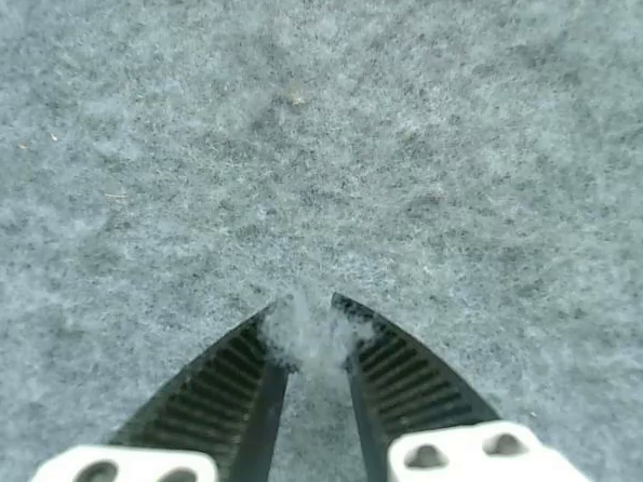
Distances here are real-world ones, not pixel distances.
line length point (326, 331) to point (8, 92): 4.7 inches.
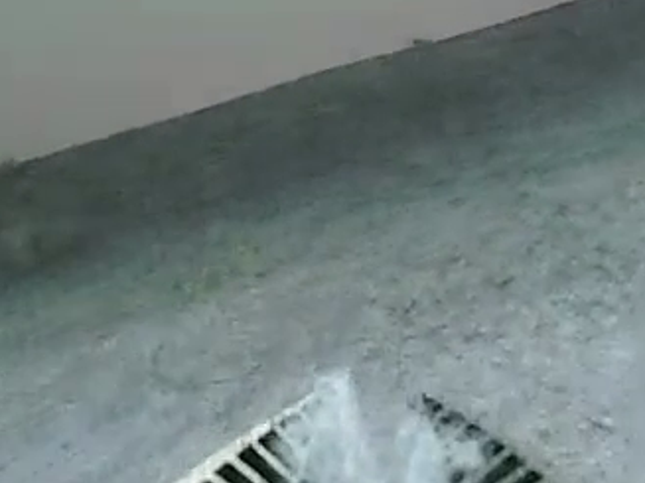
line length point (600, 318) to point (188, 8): 10.9 inches.
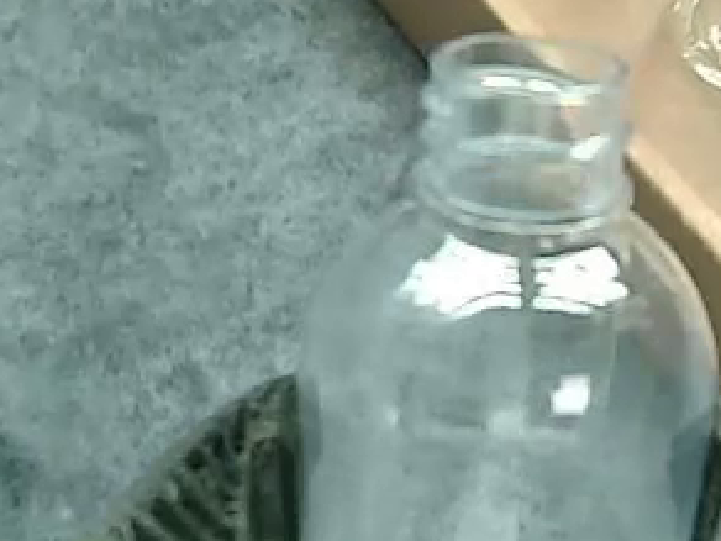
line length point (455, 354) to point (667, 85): 5.7 inches.
